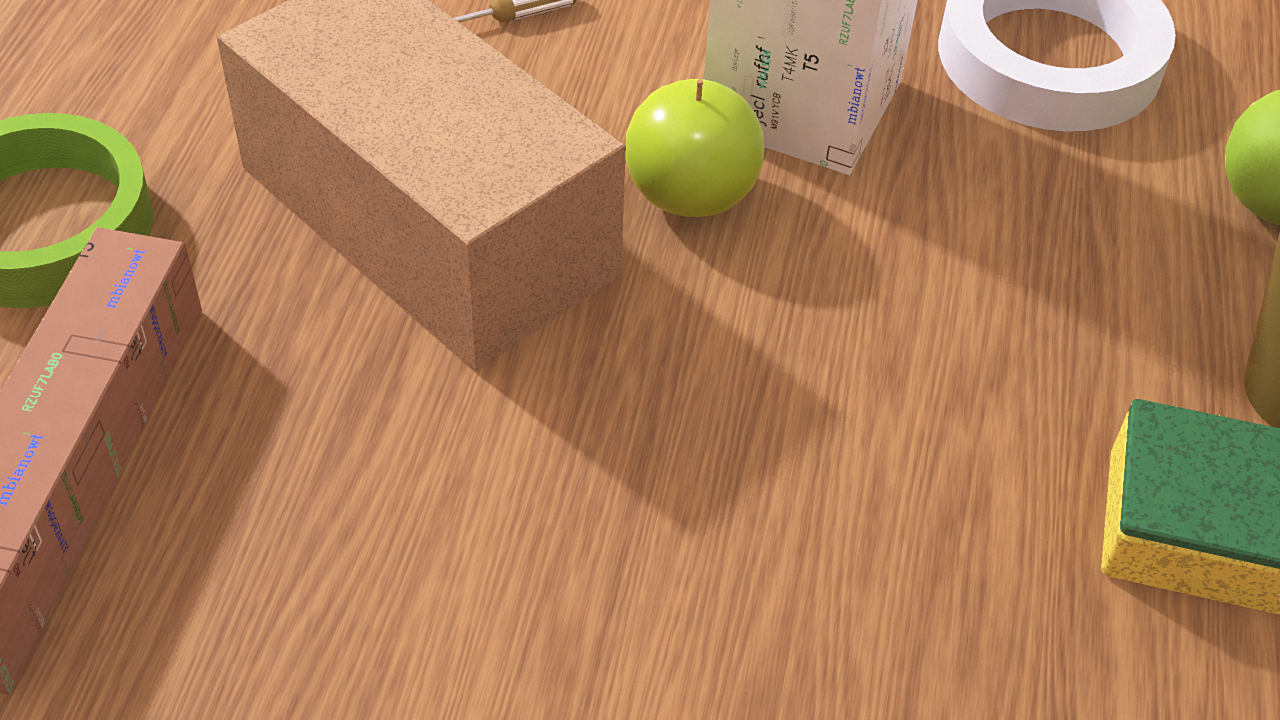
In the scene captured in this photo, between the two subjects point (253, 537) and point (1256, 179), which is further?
point (1256, 179)

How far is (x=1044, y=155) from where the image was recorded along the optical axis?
78.3cm

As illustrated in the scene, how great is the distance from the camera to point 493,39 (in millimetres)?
824

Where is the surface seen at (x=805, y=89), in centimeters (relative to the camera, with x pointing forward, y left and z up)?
(74.4, -7.4, 12.1)

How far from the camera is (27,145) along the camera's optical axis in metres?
0.743

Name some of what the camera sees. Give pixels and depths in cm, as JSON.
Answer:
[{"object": "box", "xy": [429, 164], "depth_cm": 65.4}]

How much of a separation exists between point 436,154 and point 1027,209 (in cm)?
27.7

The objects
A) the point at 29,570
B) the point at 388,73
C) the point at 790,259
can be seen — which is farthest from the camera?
the point at 790,259

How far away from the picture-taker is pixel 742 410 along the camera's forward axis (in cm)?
67.8

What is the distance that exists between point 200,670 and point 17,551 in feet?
0.249

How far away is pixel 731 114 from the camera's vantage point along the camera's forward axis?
714 millimetres

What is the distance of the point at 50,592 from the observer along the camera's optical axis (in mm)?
603

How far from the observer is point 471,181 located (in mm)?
649

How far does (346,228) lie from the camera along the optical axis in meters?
0.706

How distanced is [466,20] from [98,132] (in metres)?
0.189

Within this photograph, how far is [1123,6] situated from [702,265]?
0.269 metres

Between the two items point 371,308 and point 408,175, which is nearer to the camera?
point 408,175

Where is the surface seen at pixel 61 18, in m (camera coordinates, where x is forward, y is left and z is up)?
(0.823, 0.286, 0.169)
